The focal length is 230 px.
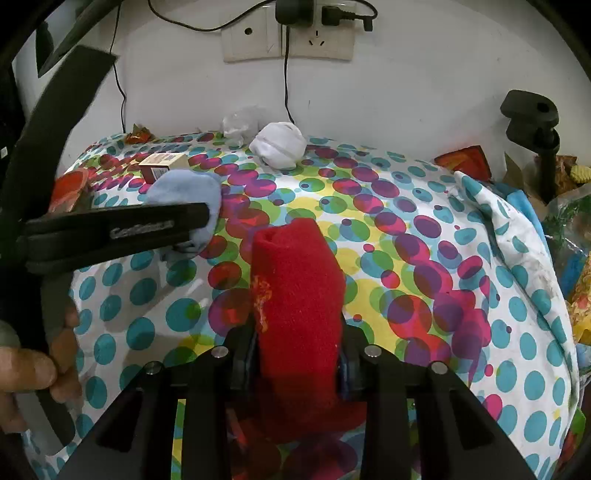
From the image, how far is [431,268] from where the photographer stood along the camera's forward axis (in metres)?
0.146

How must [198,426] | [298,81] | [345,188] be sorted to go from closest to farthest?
[198,426], [345,188], [298,81]

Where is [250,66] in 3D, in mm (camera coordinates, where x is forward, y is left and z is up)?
(221, 58, 241)

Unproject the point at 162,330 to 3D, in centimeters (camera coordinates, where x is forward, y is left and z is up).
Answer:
(11.9, 8.3, -5.0)

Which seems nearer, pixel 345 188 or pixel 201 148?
pixel 345 188

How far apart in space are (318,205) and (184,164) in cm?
15.3

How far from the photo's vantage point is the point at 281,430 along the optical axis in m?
0.076

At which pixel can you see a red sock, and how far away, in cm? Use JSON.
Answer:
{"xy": [295, 280], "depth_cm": 8.1}

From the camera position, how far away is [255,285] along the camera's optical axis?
90 millimetres

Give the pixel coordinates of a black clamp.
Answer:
(532, 118)

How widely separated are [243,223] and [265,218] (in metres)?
0.018

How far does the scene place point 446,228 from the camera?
0.172m

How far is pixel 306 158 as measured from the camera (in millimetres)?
242

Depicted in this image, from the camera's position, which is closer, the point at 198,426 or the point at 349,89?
the point at 198,426

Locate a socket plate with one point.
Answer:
[335, 47]

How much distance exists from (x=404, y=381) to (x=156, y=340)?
134mm

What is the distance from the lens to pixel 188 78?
243mm

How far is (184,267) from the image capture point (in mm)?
151

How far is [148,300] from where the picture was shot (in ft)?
0.434

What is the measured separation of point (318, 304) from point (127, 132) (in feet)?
1.732

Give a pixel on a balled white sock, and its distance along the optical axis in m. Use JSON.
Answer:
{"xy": [279, 149], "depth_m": 0.202}
